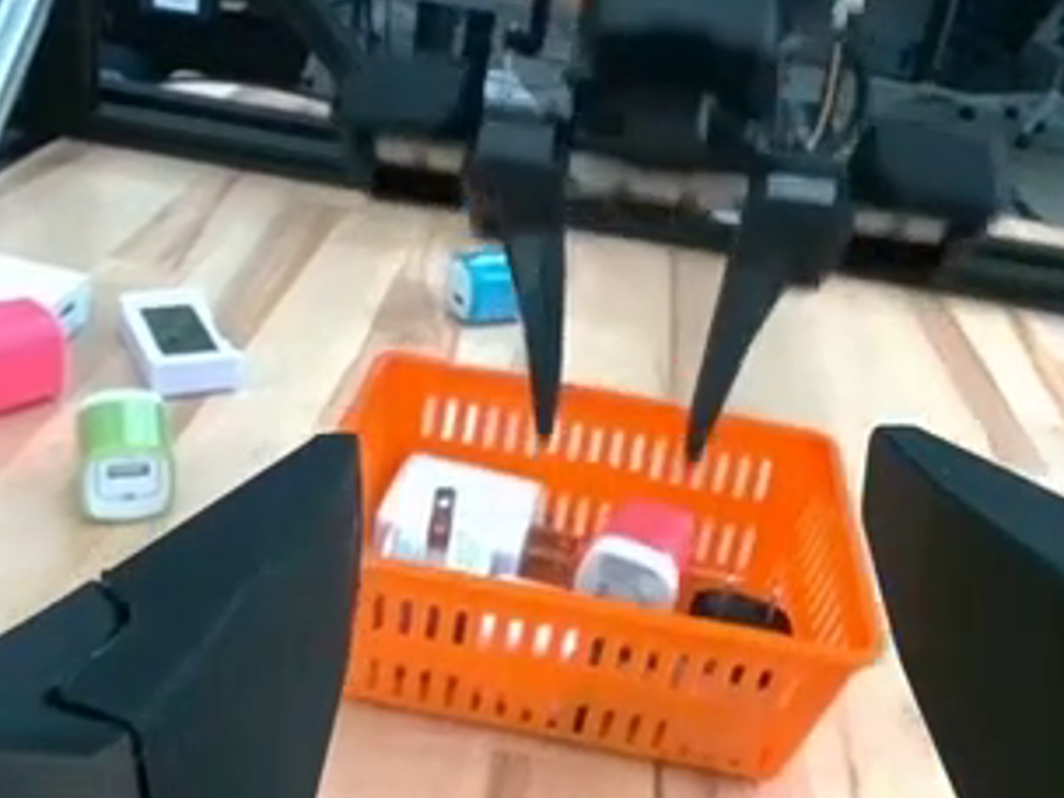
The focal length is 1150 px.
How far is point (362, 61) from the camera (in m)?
0.330
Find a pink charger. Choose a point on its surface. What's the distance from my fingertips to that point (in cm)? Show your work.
Where the fingertips would meet: at (643, 491), depth ≈ 10.9 cm
Pink charger: at (645, 547), depth ≈ 33.7 cm
Forward = object depth - fingertip depth = 33.7 - 10.9 = 22.8 cm
Right of the fingertips ≈ 2.3 cm
Down from the fingertips ≈ 5.5 cm
Total distance = sqrt(forward^2 + right^2 + down^2) = sqrt(22.8^2 + 2.3^2 + 5.5^2) = 23.6 cm
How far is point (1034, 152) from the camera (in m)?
3.954
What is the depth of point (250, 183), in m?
0.670
